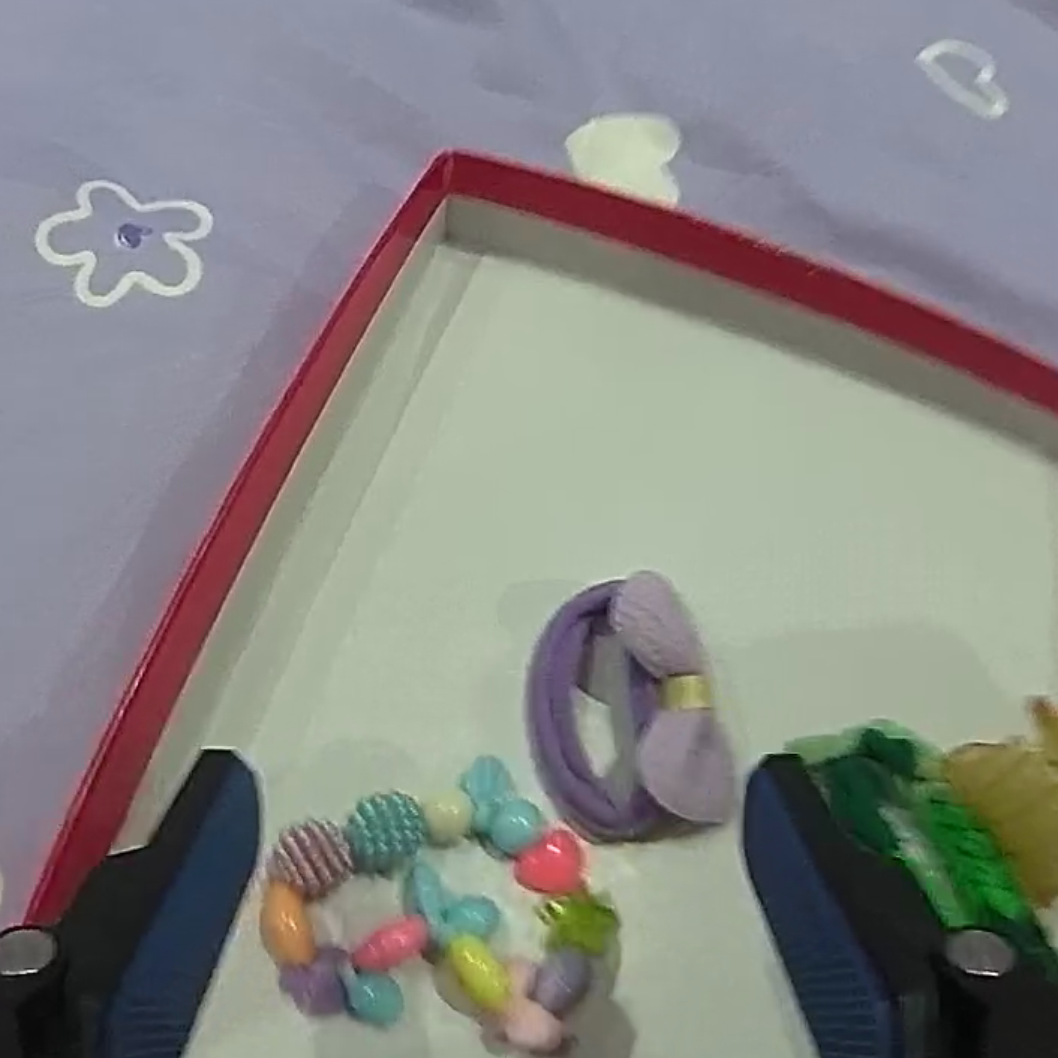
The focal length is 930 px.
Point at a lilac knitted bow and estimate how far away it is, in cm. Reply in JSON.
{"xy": [679, 741], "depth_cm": 16.3}
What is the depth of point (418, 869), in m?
0.152
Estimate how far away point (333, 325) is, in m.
0.182
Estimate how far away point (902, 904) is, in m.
0.082
